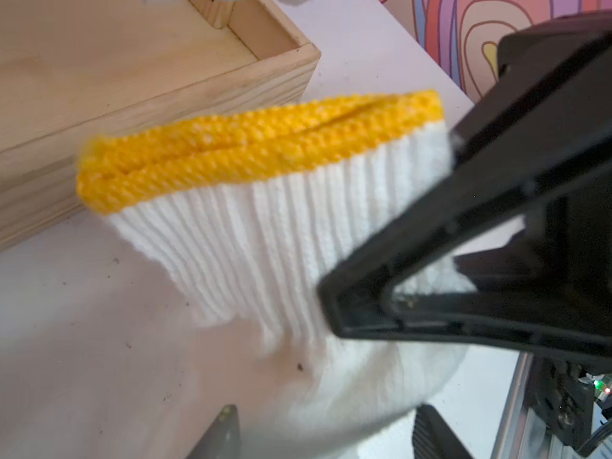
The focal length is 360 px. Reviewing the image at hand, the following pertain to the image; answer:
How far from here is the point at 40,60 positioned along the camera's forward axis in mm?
259

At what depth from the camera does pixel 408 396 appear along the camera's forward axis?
0.319 feet

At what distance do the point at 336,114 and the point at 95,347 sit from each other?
0.190m

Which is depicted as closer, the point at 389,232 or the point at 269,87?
the point at 389,232

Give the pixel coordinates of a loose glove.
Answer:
[257, 221]

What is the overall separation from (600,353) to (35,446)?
0.730 feet

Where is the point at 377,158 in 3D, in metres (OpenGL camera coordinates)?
(0.015, 0.013, -0.070)

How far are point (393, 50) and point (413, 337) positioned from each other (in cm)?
51.1

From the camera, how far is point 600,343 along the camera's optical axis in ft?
0.268

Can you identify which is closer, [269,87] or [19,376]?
[19,376]

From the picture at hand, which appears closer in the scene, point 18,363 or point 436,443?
point 436,443

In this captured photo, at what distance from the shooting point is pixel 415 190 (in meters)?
0.074

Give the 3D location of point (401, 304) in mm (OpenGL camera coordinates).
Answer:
(23, -17, -83)

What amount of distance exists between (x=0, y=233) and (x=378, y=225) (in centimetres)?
19.5

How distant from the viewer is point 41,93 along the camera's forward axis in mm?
248

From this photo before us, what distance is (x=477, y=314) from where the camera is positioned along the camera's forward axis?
3.21 inches

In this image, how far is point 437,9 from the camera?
0.565 meters

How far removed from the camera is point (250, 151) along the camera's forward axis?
7.3 cm
